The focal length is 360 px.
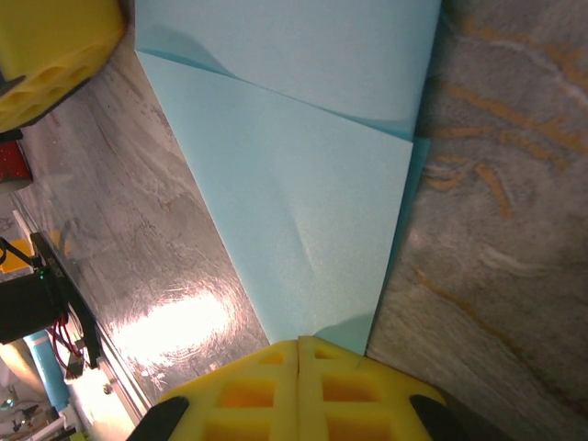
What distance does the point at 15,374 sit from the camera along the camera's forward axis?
0.76 meters

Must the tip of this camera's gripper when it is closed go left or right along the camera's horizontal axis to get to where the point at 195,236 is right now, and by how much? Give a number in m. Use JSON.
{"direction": "left", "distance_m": 0.036}

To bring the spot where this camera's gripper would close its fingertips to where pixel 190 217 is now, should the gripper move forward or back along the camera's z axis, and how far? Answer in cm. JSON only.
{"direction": "forward", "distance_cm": 3.1}

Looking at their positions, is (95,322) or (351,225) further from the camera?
(95,322)

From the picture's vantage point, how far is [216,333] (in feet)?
0.44

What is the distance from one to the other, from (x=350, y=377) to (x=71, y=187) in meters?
0.25

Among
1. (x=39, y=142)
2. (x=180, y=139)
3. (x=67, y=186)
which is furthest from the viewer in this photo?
(x=39, y=142)

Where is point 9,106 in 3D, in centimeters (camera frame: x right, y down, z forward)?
(-9.1, -3.6, 11.3)

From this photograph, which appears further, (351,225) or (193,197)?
(193,197)

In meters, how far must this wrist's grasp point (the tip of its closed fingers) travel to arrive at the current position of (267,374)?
0.02

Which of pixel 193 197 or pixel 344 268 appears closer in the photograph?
pixel 344 268

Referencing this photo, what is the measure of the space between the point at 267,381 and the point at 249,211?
44mm

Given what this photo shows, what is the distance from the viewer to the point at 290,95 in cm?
7.4

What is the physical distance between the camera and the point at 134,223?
0.17 metres

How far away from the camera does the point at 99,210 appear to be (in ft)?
0.68

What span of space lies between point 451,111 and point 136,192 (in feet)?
0.46

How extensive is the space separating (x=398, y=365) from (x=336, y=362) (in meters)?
0.01

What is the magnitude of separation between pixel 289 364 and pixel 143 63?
104mm

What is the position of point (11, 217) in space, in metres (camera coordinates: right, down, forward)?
(-0.484, -0.006, 0.606)

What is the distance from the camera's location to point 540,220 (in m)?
0.05

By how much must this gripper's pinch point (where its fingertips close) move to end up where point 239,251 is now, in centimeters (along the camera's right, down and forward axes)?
(-1.7, -2.7, 1.2)

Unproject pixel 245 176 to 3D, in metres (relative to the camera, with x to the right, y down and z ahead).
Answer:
(-0.013, -0.012, 0.094)

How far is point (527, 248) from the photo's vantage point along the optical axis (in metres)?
0.05

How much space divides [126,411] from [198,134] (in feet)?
1.04

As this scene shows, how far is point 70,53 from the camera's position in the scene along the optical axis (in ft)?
0.35

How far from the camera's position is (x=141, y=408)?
0.28 m

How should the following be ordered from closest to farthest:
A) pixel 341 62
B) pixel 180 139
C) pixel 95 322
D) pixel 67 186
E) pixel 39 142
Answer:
1. pixel 341 62
2. pixel 180 139
3. pixel 67 186
4. pixel 39 142
5. pixel 95 322
